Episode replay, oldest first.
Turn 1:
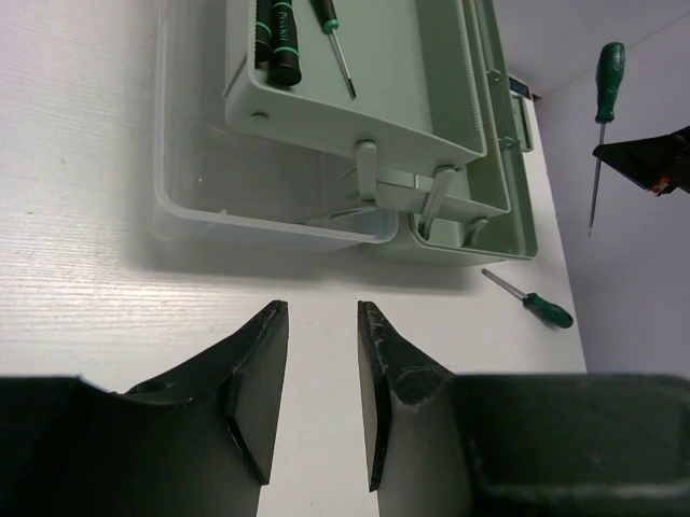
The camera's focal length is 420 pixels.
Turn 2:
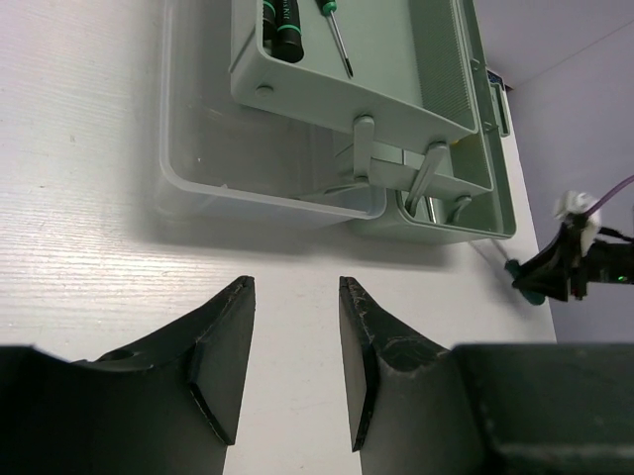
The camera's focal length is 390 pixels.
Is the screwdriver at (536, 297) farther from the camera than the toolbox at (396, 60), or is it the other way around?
The screwdriver.

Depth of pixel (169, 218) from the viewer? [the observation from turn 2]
375 millimeters.

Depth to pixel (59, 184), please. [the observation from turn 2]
330 millimeters.

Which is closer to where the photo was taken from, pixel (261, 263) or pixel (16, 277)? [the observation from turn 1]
Pixel (16, 277).

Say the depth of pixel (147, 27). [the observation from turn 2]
409 millimeters.

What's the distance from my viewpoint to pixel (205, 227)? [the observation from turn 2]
392 millimeters.

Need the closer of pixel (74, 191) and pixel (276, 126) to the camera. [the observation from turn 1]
Pixel (276, 126).

